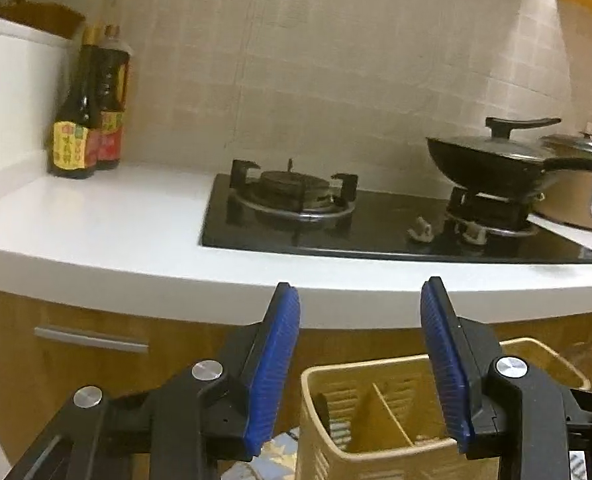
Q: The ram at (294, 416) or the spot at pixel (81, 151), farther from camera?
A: no ram in this image
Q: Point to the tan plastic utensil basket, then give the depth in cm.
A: (389, 475), 18 centimeters
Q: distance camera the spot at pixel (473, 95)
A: 97 centimeters
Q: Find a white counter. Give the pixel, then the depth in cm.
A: (110, 231), 47 centimeters
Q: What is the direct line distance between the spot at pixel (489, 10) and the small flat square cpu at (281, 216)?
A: no small flat square cpu in this image
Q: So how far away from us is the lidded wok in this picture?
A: 65 centimeters
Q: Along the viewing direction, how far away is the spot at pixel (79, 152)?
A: 64 centimeters
